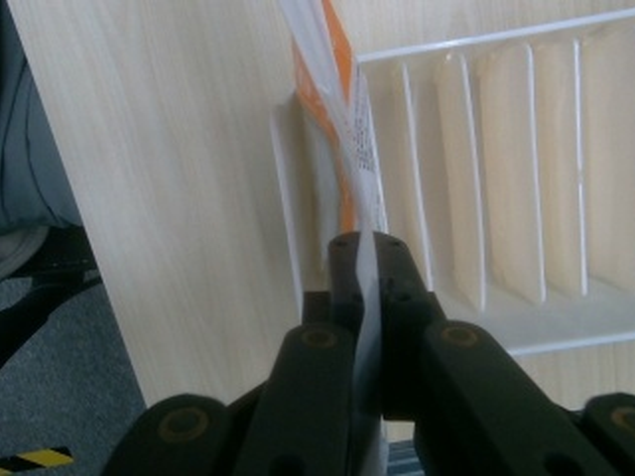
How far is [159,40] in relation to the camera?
0.254 metres

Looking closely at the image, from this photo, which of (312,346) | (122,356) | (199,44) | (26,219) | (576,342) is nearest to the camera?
(312,346)

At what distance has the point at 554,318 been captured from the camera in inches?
8.58

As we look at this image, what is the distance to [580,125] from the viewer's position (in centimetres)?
22.8

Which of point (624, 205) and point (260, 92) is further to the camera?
point (260, 92)

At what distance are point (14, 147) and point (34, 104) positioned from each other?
0.131 feet

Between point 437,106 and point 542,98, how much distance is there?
0.055 metres

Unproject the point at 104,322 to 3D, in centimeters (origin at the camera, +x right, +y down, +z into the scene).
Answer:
(-50.2, 19.8, 101.3)

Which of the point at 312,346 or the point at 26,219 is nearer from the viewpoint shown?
the point at 312,346

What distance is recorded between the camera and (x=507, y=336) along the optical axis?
0.215 meters

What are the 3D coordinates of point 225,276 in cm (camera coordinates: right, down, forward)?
(-6.1, 2.6, 28.7)

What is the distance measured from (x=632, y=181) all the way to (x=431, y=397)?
0.687ft

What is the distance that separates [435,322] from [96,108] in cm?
26.0

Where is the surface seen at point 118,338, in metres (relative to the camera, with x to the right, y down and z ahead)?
(-0.474, 0.238, 1.023)

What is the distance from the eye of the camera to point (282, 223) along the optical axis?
276mm

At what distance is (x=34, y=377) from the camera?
41.19 inches

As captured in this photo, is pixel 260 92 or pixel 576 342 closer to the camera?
pixel 576 342

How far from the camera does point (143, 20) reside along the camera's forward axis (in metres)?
0.252

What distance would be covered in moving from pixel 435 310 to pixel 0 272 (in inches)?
18.45

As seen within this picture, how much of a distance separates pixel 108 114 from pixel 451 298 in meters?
0.238

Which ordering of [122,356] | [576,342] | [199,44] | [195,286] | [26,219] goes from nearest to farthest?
[576,342]
[199,44]
[195,286]
[26,219]
[122,356]

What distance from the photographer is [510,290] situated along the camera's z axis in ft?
0.809

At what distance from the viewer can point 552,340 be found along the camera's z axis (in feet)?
0.670
